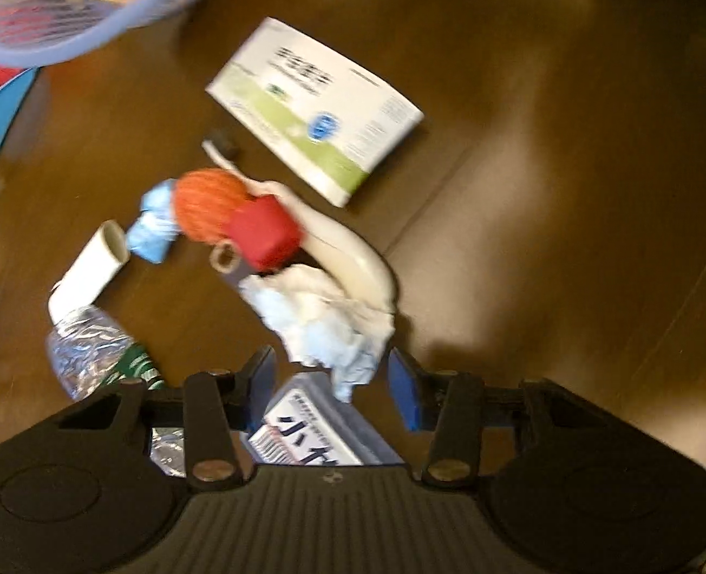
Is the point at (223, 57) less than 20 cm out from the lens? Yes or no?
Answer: No
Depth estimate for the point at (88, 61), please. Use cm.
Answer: 43.0 cm
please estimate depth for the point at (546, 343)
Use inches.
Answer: 7.3 in
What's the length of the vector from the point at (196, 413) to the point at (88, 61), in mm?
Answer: 603 mm
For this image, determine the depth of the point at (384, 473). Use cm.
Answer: 6.4 cm
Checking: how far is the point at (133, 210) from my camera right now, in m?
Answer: 0.319 m
